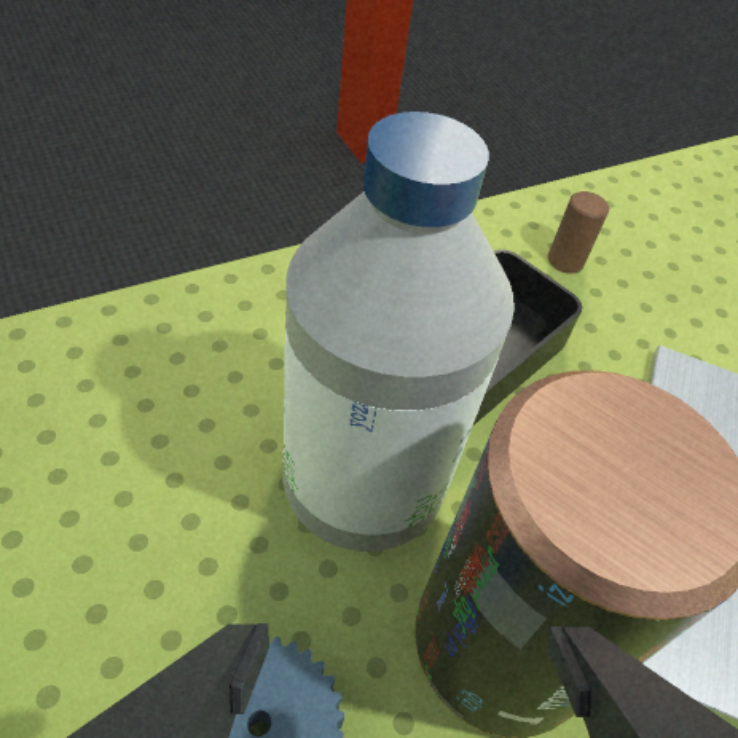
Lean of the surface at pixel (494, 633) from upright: 0°
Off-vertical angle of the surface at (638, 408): 90°
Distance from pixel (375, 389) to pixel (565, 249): 22 cm
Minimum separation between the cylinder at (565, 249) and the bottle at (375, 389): 14 cm
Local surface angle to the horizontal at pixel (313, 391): 90°
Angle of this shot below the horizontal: 51°
